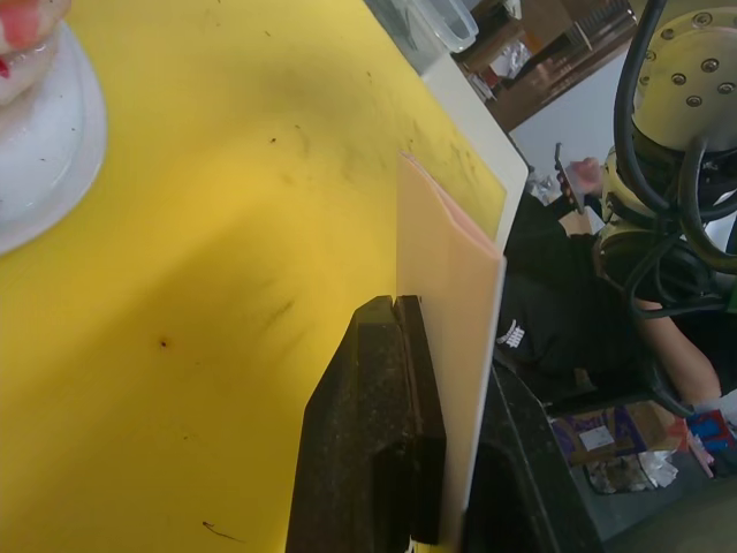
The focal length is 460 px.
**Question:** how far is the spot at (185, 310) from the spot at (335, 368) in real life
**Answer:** ~8.4 centimetres

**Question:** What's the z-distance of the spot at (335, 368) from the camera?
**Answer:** Around 7.1 centimetres.

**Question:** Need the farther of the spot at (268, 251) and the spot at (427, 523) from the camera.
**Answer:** I'd go with the spot at (268, 251).

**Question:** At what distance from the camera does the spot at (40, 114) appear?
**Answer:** Roughly 12.0 centimetres from the viewpoint.

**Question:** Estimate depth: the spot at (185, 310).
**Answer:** I'd estimate 13.8 centimetres.

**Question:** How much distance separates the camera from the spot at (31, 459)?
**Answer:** Roughly 9.7 centimetres from the viewpoint.

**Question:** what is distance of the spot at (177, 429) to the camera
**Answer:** Estimated at 12.0 centimetres.

